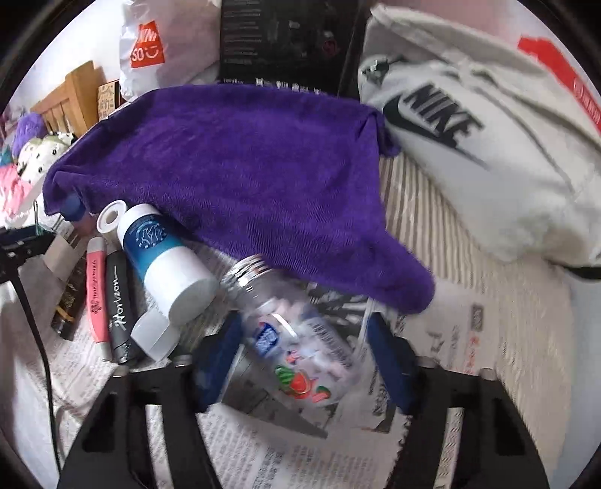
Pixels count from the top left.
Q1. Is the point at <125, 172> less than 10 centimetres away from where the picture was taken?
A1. no

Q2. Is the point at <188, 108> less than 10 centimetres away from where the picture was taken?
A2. no

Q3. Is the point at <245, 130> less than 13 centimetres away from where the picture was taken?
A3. no

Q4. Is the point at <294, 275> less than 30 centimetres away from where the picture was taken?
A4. yes

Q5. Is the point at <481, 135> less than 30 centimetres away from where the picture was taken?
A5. yes

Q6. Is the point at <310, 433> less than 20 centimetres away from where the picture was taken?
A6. yes

